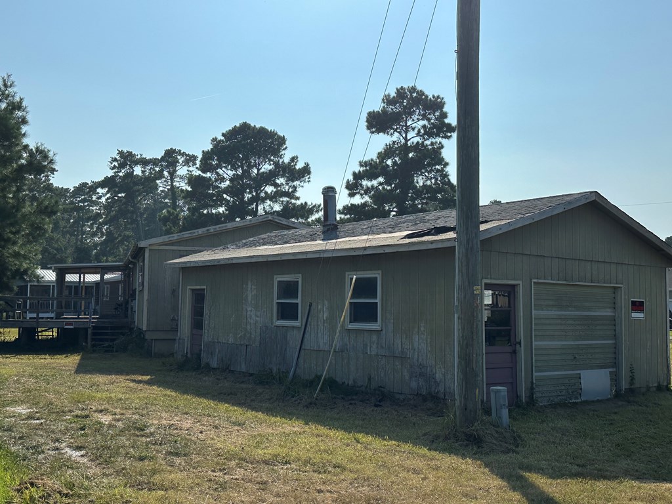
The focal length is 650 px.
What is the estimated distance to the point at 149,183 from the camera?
5991cm

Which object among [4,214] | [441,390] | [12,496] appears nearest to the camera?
[12,496]

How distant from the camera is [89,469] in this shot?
6301 millimetres

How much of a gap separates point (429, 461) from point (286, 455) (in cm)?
155

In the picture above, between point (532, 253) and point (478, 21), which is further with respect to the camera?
point (532, 253)

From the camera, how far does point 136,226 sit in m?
64.2

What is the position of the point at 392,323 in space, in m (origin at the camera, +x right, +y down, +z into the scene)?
(0.99, 1.26, 11.45)

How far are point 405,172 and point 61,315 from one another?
20143 mm

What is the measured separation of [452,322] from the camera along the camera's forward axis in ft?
34.0

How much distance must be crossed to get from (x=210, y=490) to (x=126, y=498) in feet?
2.37

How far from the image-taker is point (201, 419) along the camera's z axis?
9.20 m

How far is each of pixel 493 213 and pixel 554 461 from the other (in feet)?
18.7

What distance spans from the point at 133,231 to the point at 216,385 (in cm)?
5488

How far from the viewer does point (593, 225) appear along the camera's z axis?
12469 mm

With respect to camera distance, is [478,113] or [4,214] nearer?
[478,113]

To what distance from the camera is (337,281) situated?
1266 centimetres

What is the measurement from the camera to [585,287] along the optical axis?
40.5 feet

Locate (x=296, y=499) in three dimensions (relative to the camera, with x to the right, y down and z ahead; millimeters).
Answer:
(-334, 2116, 5605)

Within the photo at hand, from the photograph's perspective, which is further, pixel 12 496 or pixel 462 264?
pixel 462 264

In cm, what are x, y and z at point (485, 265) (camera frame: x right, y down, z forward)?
(240, 22, 1048)

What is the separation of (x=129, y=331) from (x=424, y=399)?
15780mm

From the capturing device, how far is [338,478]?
626 centimetres

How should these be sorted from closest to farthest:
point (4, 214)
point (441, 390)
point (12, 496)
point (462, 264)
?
point (12, 496) → point (462, 264) → point (441, 390) → point (4, 214)
